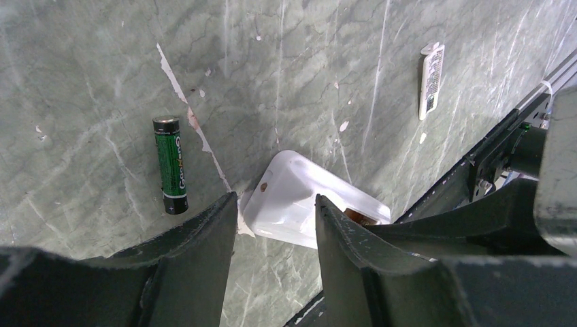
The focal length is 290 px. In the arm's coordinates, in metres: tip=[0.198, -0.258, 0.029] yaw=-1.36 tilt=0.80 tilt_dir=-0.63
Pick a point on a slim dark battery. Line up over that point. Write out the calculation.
Slim dark battery: at (167, 129)
Spot straight below the gripper: (266, 193)
Gap right in the picture ≈ -0.045 m
Gap up in the picture ≈ 0.041 m
Picture right, in the arm's axes = (cos(yaw), sin(yaw)) = (cos(-1.36), sin(-1.36)) = (0.209, -0.978)
Picture up, in the arm's axes = (-sin(yaw), cos(yaw)) = (0.978, 0.209)
Move = gap right × picture right + gap up × picture up = -0.045 × (0.209, -0.978) + 0.041 × (0.978, 0.209) = (0.031, 0.053) m
Goal = tip + move = (0.198, -0.258) + (0.031, 0.053) = (0.229, -0.205) m
Length of the move = √(0.031² + 0.053²) = 0.061 m
Lined up already (within 0.02 m)? 0.061 ≥ 0.02, so no
